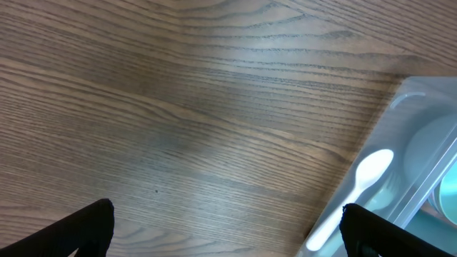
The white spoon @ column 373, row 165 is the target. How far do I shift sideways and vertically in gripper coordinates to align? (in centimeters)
right 16.9 centimetres and down 8.4 centimetres
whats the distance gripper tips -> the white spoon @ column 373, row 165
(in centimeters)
24.2 centimetres
